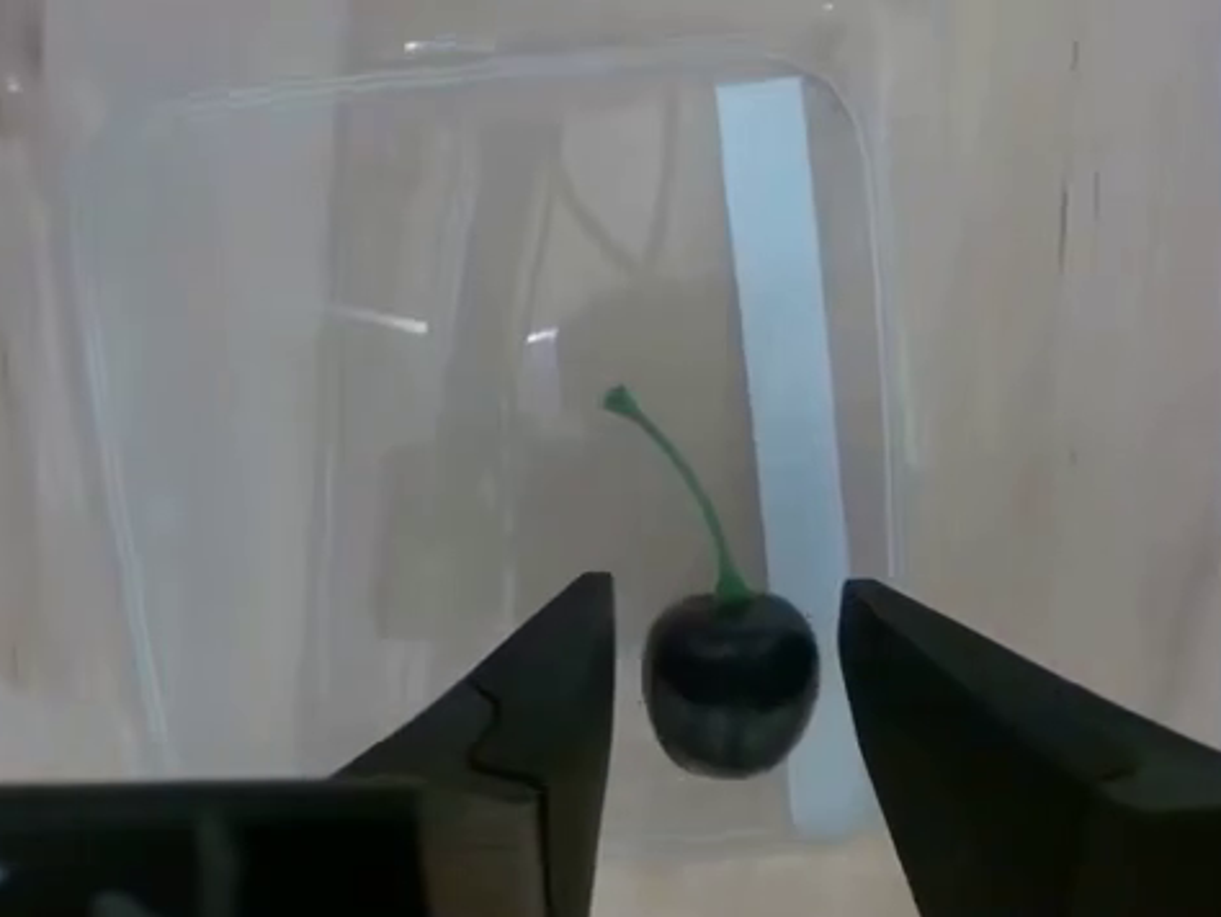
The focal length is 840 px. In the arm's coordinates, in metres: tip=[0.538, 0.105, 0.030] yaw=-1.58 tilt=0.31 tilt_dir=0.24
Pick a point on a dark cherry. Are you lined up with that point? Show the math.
Dark cherry: pixel (730, 660)
Going straight down, the gripper lands at: (720, 614)
Offset right in the image ≈ 0.001 m
Offset up in the image ≈ -0.005 m
Image right, in the arm's axes = (cos(yaw), sin(yaw)) = (cos(-1.58), sin(-1.58)) = (-0.009, -1.000)
Image up, in the arm's axes = (-sin(yaw), cos(yaw)) = (1.000, -0.009)
Move = offset right * image right + offset up * image up = 0.001 * (-0.009, -1.000) + (-0.005) * (1.000, -0.009) = (-0.005, -0.001) m
New position = tip + move = (0.538, 0.105) + (-0.005, -0.001) = (0.533, 0.104) m
Length of the move = sqrt((-0.005)^2 + (-0.001)^2) = 0.005 m
Lined up (within 0.02 m)? 0.005 < 0.02, so yes
